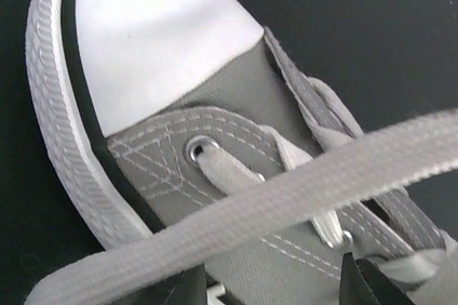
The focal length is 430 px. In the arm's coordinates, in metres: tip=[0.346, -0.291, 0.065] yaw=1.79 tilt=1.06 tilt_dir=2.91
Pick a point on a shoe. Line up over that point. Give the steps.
Shoe: at (198, 151)
Where the gripper would land: (158, 298)
Offset right in the picture ≈ -0.010 m (as if seen from straight overhead; perspective puts the point's pixel right of the landing spot)
Offset up in the picture ≈ 0.036 m
Picture right, in the arm's axes = (cos(yaw), sin(yaw)) = (cos(1.79), sin(1.79)) = (-0.217, 0.976)
Picture up, in the arm's axes = (-sin(yaw), cos(yaw)) = (-0.976, -0.217)
Move = offset right × picture right + offset up × picture up = -0.010 × (-0.217, 0.976) + 0.036 × (-0.976, -0.217) = (-0.033, -0.018) m
New position = tip + move = (0.346, -0.291) + (-0.033, -0.018) = (0.313, -0.309) m
Length of the move = √((-0.033)² + (-0.018)²) = 0.038 m
Lined up before moving (within 0.02 m)? 0.038 ≥ 0.02, so no
